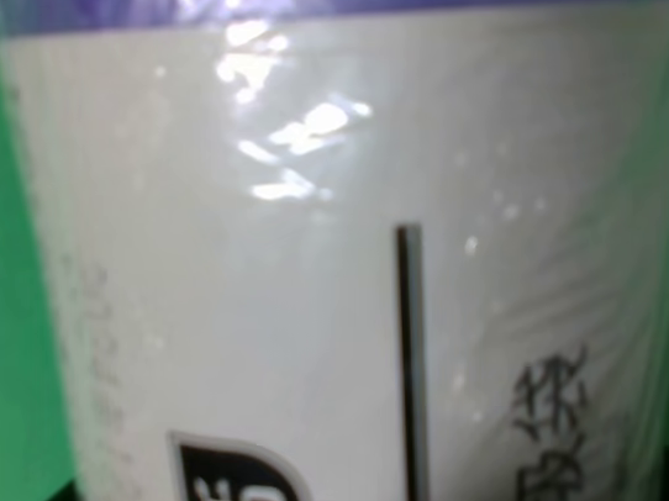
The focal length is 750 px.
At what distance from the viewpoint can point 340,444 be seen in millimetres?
71

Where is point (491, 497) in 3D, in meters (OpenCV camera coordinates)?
(0.015, 0.024, 0.072)

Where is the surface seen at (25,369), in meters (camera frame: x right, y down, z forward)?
(-0.065, 0.025, 0.159)

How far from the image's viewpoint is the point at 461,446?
7.1 cm

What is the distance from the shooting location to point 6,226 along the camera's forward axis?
0.152 m

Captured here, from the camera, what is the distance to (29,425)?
161mm

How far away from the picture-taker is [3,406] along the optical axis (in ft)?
0.527

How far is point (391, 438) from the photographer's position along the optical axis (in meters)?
0.071

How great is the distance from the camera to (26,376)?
0.159 m

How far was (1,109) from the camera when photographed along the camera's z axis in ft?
0.482

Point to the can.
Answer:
[336, 280]

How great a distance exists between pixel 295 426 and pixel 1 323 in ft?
0.353
